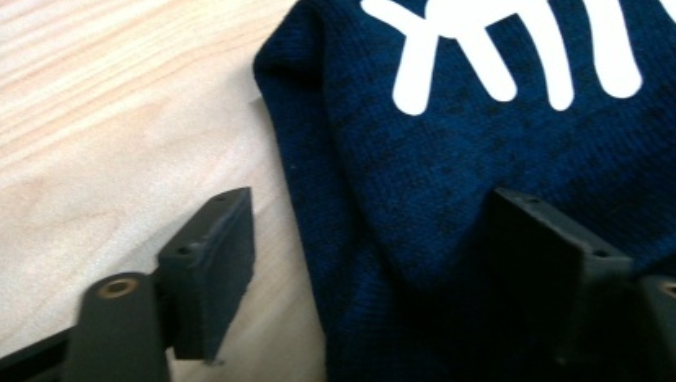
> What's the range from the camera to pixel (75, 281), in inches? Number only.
3.7
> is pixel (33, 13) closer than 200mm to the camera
yep
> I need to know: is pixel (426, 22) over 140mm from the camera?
nope
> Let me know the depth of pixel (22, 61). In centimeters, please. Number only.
11.1
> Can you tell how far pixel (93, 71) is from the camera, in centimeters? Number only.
11.4
